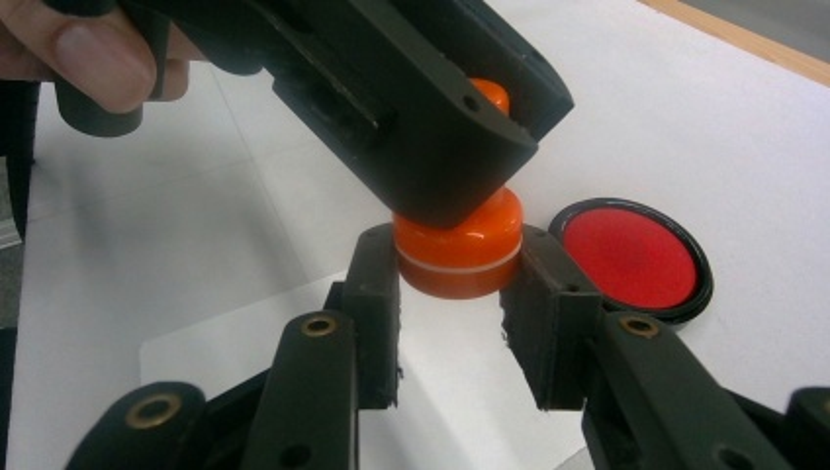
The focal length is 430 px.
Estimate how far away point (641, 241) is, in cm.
18.7
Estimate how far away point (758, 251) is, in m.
0.201
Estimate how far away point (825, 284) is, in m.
0.189
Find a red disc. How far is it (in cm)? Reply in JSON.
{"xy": [633, 257], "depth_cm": 18.1}
